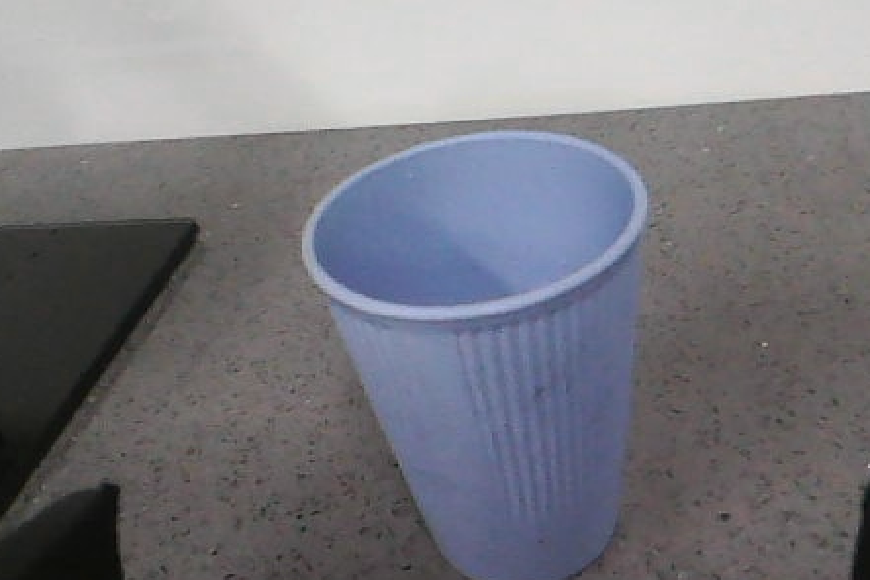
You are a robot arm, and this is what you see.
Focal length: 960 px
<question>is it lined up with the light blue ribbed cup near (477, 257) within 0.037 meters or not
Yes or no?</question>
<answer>yes</answer>
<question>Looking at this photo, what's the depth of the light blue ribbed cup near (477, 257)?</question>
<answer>0.271 meters</answer>
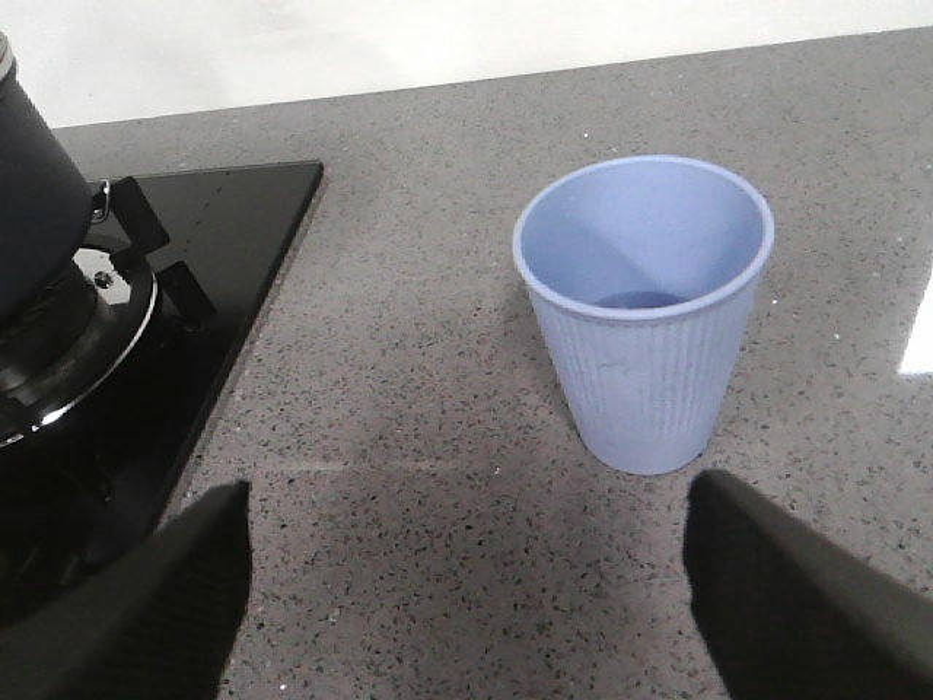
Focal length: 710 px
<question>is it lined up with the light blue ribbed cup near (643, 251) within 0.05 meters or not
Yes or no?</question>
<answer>no</answer>
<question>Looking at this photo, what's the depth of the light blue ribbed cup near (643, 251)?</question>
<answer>0.278 meters</answer>
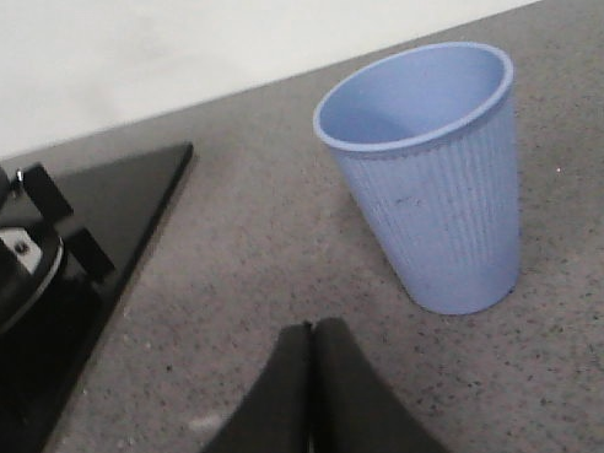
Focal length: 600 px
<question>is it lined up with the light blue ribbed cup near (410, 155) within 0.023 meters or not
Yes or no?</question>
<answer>no</answer>
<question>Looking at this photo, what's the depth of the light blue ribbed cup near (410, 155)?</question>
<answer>0.214 meters</answer>
